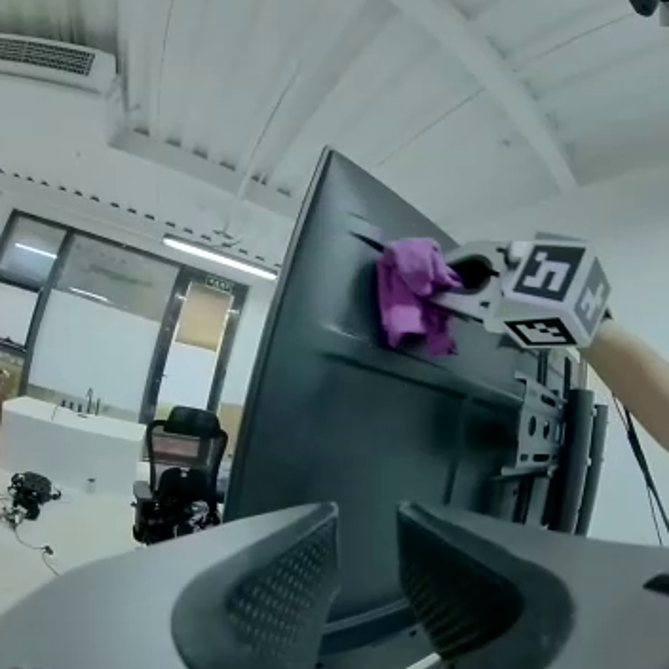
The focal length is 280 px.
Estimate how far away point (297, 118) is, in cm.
175.8
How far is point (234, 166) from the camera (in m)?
2.301
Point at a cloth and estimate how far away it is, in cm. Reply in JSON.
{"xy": [413, 270], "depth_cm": 32.0}
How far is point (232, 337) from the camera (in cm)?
392.0
